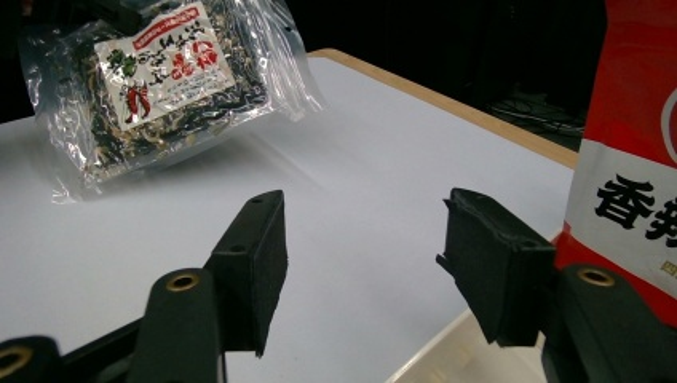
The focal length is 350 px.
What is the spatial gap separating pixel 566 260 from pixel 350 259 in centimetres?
15.1

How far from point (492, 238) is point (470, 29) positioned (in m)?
1.575

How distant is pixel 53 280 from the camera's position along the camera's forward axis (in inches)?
10.60

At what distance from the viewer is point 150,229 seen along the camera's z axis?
0.310 metres

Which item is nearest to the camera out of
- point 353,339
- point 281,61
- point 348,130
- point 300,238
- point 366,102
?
point 353,339

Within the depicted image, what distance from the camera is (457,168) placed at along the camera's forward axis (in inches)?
15.02

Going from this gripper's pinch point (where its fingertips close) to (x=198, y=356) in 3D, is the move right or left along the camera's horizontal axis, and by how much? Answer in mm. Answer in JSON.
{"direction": "left", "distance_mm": 29}

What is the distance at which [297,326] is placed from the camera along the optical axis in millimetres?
241

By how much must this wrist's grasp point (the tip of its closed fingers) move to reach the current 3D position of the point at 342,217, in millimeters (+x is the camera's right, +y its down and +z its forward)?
(-5, 18, 210)

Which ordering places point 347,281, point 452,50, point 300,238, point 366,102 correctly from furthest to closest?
point 452,50 > point 366,102 > point 300,238 > point 347,281

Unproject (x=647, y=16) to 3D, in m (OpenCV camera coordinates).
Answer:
(0.141, -0.080, 0.158)

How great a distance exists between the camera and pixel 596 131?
199mm

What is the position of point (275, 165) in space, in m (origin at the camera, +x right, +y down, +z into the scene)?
(-0.069, -0.029, 0.382)

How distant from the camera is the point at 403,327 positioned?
24.1cm

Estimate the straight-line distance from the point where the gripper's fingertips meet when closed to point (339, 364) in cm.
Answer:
15.2

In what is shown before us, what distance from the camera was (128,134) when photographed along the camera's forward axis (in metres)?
0.349

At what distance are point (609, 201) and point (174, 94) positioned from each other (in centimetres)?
36.3

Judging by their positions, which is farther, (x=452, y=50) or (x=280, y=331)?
(x=452, y=50)

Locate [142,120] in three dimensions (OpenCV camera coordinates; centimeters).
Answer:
(-19.6, -7.1, 34.6)

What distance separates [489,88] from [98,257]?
185.4cm

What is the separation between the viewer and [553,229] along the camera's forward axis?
0.313 meters

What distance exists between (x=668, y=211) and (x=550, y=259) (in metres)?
0.161

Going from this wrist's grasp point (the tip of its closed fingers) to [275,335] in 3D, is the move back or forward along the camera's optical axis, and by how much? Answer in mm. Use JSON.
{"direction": "forward", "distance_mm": 124}

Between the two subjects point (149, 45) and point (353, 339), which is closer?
point (353, 339)

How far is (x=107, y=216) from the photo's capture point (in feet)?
1.056

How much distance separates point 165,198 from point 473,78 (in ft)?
5.108

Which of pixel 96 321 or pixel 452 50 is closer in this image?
pixel 96 321
